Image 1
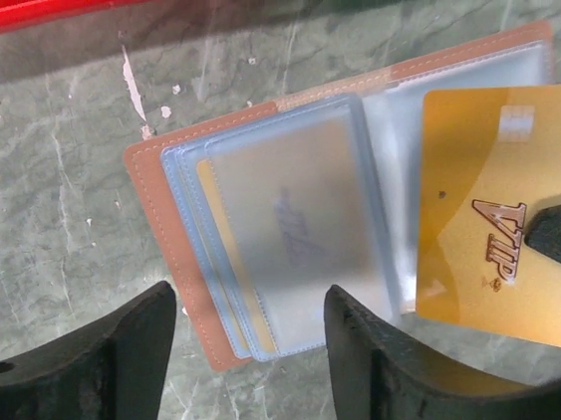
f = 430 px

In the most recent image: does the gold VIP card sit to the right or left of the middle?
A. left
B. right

B.

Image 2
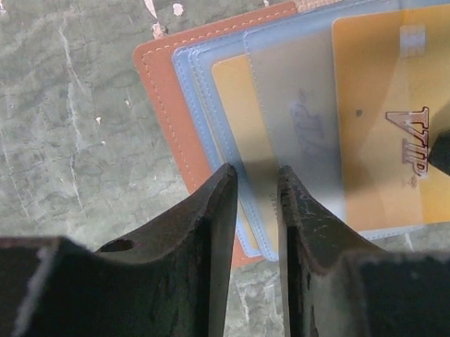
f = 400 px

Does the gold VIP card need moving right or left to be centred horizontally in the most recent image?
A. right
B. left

B.

